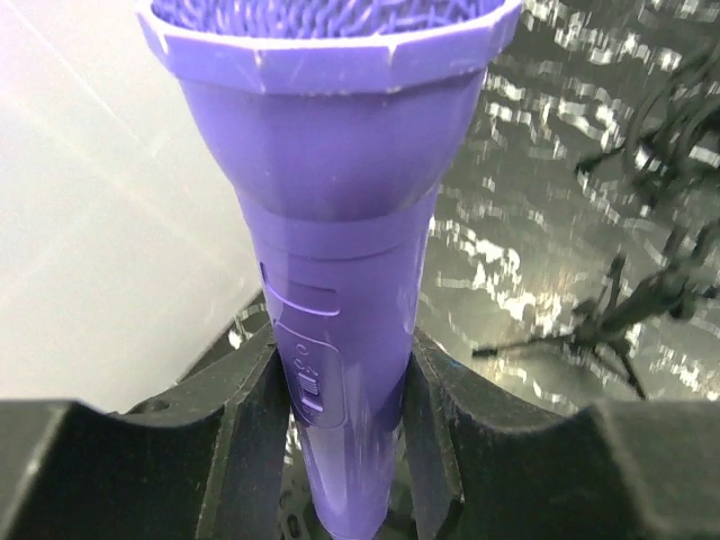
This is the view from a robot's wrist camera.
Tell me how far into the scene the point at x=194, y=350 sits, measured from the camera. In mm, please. about 502 mm
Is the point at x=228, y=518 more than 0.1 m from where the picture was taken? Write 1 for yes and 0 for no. 0
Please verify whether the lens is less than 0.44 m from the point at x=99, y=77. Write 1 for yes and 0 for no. 1
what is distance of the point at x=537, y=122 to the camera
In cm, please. about 52.9 cm
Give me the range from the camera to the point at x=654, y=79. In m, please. about 0.517 m
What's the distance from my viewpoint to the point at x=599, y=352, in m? about 0.427 m
